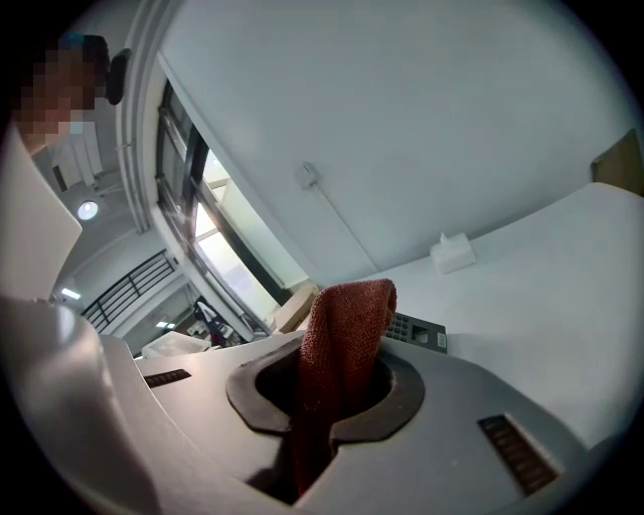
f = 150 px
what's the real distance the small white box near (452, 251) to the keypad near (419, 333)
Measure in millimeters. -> roughly 223 millimeters
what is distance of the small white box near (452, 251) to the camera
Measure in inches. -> roughly 11.8 inches
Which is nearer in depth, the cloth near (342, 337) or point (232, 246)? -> the cloth near (342, 337)
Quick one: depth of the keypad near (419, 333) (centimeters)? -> roughly 20.5 centimeters
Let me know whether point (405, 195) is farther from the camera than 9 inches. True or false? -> true
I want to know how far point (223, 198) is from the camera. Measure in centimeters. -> roughly 140.1 centimeters
